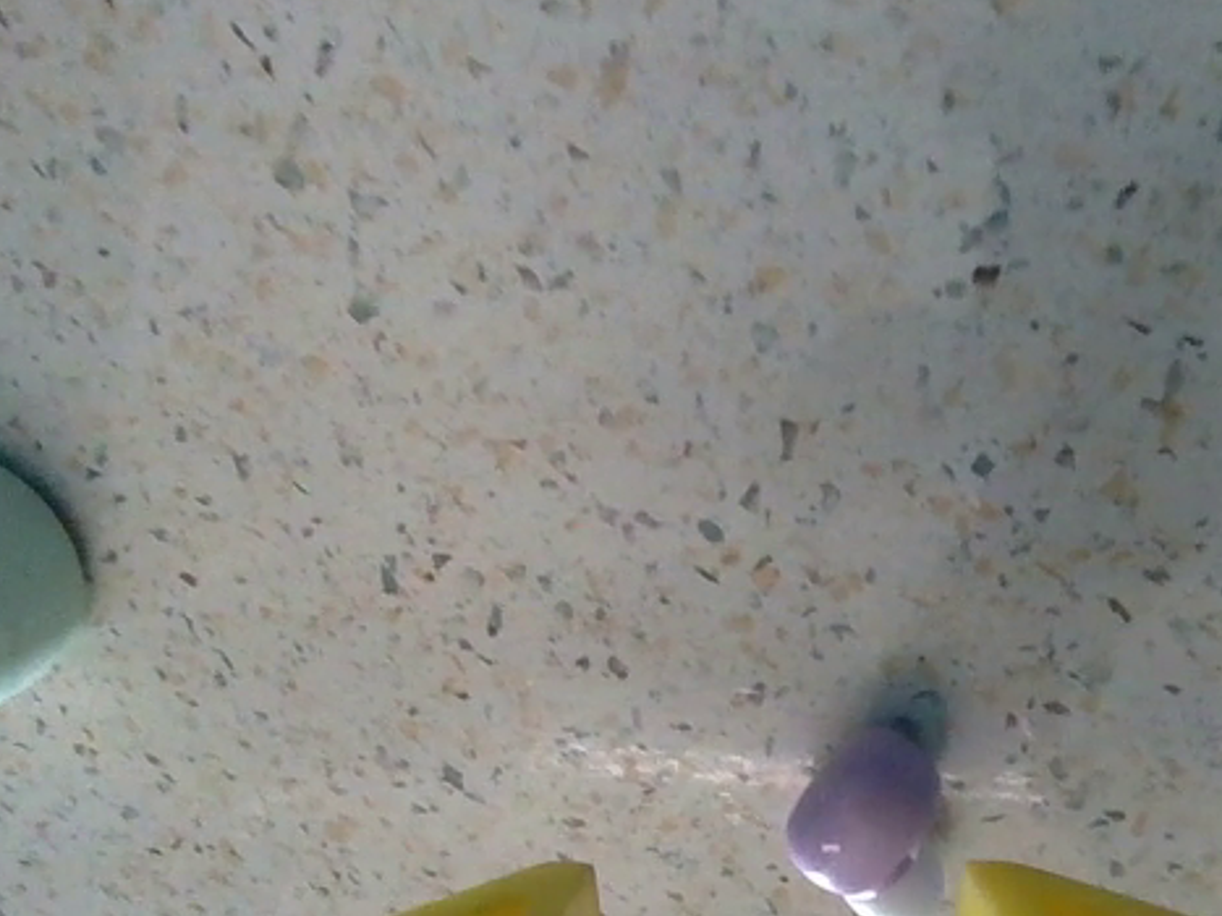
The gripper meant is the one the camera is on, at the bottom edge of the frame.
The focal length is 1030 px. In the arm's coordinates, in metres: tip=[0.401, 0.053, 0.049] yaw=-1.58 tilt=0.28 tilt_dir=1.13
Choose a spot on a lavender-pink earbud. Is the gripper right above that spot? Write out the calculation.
Lavender-pink earbud: at (867, 823)
Where the gripper would land: (844, 726)
Error right in the image: about 0.004 m
Error up in the image: about -0.008 m
Image right, in the arm's axes = (cos(yaw), sin(yaw)) = (cos(-1.58), sin(-1.58)) = (-0.009, -1.000)
Image up, in the arm's axes = (-sin(yaw), cos(yaw)) = (1.000, -0.009)
Move = error right * image right + error up * image up = 0.004 * (-0.009, -1.000) + (-0.008) * (1.000, -0.009) = (-0.008, -0.004) m
New position = tip + move = (0.401, 0.053) + (-0.008, -0.004) = (0.393, 0.049) m
Distance to move = sqrt((-0.008)^2 + (-0.004)^2) = 0.009 m
Lined up (within 0.02 m)? 0.009 < 0.02, so yes
